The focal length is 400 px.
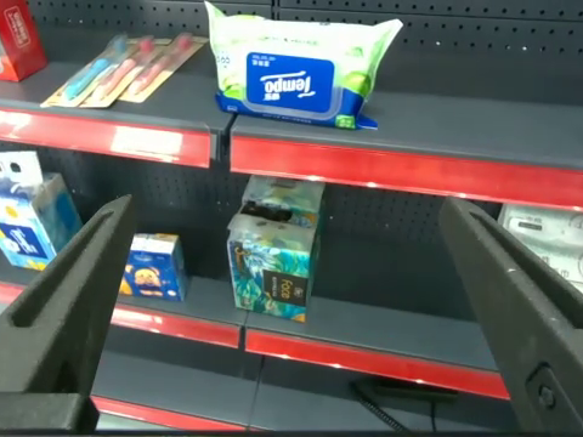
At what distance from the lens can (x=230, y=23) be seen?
413 mm

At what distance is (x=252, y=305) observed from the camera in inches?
28.18

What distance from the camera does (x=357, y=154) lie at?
1.403 ft

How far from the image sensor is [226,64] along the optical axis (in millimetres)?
435

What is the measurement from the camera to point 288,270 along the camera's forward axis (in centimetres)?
62.7

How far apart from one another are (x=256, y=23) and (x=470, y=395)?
1.004 meters

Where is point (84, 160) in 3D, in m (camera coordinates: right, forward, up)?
(-0.458, 0.866, 0.128)

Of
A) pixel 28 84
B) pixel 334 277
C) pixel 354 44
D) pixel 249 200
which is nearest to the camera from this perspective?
pixel 354 44

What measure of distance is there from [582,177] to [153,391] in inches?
37.51

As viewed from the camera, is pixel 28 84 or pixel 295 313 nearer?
pixel 28 84

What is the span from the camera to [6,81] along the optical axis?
0.517 meters

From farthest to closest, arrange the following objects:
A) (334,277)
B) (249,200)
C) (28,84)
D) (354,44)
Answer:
1. (334,277)
2. (249,200)
3. (28,84)
4. (354,44)

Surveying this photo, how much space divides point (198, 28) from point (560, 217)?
27.86 inches

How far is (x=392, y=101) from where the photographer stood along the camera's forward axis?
50.9 centimetres

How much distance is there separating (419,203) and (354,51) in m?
0.481

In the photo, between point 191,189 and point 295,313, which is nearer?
point 295,313

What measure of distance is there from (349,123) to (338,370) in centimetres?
78.3

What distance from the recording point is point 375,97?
1.696 ft

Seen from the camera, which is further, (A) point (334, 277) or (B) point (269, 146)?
(A) point (334, 277)

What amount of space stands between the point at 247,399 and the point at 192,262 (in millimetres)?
401

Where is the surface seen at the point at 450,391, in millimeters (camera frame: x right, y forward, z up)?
(393, 1022, -431)

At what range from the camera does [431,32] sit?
2.045ft

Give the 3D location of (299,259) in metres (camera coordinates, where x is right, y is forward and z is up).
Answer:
(0.013, 0.605, -0.062)
